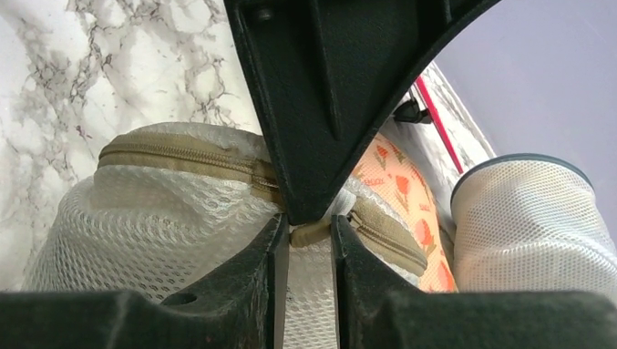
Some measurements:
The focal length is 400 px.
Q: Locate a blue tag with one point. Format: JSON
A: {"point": null}
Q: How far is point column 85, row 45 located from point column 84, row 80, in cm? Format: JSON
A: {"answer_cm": 4.3}
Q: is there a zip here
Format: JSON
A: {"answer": true}
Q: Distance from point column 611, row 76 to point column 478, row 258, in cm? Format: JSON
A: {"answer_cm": 42.7}
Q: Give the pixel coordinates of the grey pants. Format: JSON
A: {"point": null}
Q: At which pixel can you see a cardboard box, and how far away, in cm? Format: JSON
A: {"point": null, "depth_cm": null}
